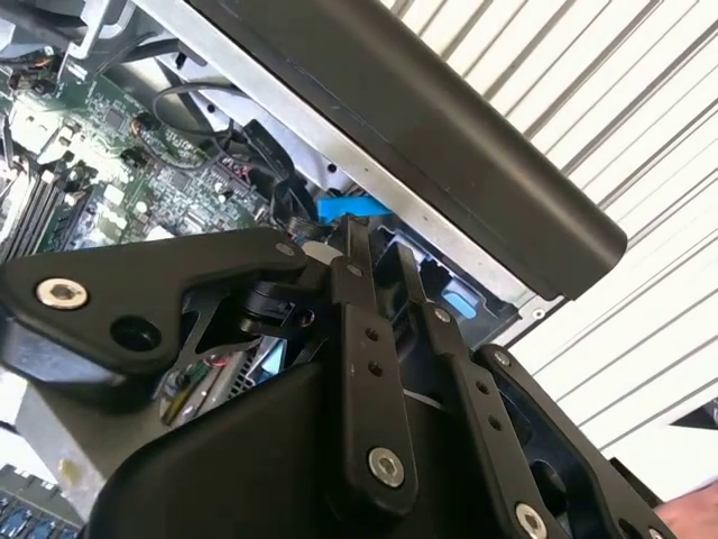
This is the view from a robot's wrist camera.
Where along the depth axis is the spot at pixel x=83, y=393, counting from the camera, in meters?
About 0.066 meters.
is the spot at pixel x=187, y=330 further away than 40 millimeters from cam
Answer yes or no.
Yes.
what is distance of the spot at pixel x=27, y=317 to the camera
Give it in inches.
About 2.4 inches.
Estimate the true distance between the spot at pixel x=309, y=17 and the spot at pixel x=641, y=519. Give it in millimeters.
About 154 millimeters.
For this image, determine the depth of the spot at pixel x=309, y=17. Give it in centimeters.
About 14.0 centimeters.
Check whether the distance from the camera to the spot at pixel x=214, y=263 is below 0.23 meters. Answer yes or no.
Yes.
